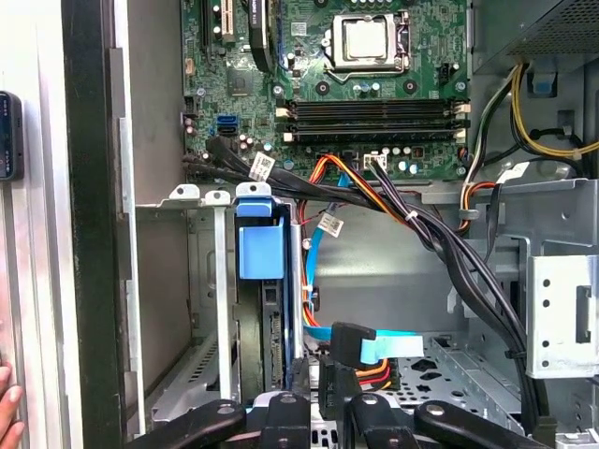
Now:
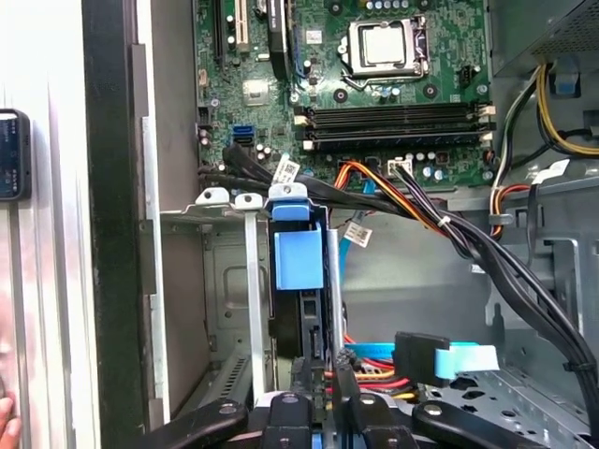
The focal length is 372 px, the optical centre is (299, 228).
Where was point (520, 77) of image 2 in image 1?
[499, 74]
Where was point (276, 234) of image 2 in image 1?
[241, 228]
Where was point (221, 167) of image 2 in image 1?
[205, 156]
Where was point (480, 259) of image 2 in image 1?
[442, 253]
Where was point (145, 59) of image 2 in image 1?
[122, 62]
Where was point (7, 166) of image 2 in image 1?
[1, 146]
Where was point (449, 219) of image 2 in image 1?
[416, 213]
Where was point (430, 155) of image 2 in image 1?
[405, 150]
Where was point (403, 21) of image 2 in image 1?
[387, 15]
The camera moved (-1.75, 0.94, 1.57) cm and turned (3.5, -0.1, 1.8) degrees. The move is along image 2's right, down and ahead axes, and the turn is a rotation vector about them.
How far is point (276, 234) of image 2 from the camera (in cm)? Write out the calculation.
Same point in image 1: (241, 228)
Lens distortion: small
Corrected for the turn = (241, 228) rotated by (-3.5, 0.1, -1.8) degrees = (242, 253)
Disparity in x = 242 - 276 = -34 px
Pixels from centre = 242 - 299 = -57 px
Depth = (focal length * move right - pixels from centre * move ahead) / disparity = (372 * (-1.75) - (-57) * 1.57) / (-34) = (-651 - (-89.49)) / (-34) = -561.51 / (-34) = 16.5 cm
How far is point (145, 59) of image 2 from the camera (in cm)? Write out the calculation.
Same point in image 1: (122, 62)
Lens distortion: small
Corrected for the turn = (122, 62) rotated by (-3.5, 0.1, -1.8) degrees = (122, 94)
Disparity in y = 94 - 59 = 35 px
Pixels from centre = 94 - 228 = -134 px
Depth = (focal length * move down - pixels from centre * move ahead) / disparity = (372 * 0.94 - (-134) * 1.57) / 35 = (349.68 - (-210.38)) / 35 = 560.06 / 35 = 16.0 cm
